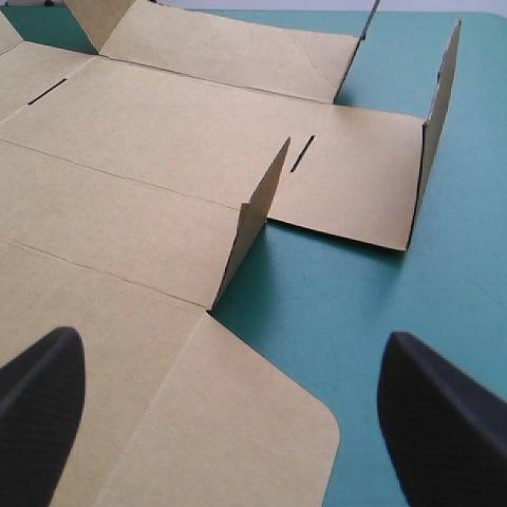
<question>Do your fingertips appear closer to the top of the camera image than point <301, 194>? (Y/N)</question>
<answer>N</answer>
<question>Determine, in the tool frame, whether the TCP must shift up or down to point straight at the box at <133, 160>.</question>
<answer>down</answer>
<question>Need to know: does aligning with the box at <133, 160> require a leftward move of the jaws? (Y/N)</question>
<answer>Y</answer>
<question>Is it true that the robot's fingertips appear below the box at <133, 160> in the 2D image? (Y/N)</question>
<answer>Y</answer>
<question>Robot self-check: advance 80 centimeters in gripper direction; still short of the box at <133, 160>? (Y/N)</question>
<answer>N</answer>
